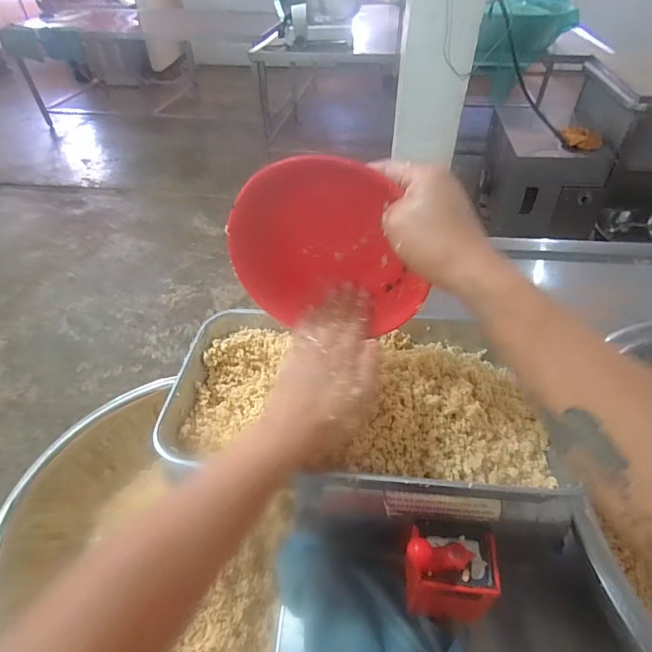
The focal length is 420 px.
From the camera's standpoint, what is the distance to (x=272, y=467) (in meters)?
0.30

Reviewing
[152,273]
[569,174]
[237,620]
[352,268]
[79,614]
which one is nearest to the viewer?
[79,614]

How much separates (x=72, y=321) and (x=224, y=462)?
2.15 m

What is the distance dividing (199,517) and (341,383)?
141 mm

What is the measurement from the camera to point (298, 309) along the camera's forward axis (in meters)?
0.41

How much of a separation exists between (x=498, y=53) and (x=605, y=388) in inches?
93.02

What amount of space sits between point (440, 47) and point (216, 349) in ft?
6.04

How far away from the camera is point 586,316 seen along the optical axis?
1.09 m

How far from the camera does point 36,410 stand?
5.444ft

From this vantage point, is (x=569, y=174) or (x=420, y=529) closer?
(x=420, y=529)

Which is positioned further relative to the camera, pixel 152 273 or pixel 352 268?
pixel 152 273

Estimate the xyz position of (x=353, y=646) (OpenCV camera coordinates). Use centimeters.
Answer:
(3.1, 36.1, 46.9)

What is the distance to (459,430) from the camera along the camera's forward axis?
0.41 meters

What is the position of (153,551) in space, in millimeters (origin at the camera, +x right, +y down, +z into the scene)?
(-101, 132, 243)

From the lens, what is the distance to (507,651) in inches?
24.22

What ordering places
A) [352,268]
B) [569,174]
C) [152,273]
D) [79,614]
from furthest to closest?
[152,273]
[569,174]
[352,268]
[79,614]

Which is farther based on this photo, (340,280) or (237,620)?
(237,620)

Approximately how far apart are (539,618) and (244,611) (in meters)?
0.45

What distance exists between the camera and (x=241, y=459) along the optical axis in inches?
11.75

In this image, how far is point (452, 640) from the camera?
17.44 inches

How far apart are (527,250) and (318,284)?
1.08m

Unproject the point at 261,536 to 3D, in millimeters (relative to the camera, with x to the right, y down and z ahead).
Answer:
(-112, 365, 722)

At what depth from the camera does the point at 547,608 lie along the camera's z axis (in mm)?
591
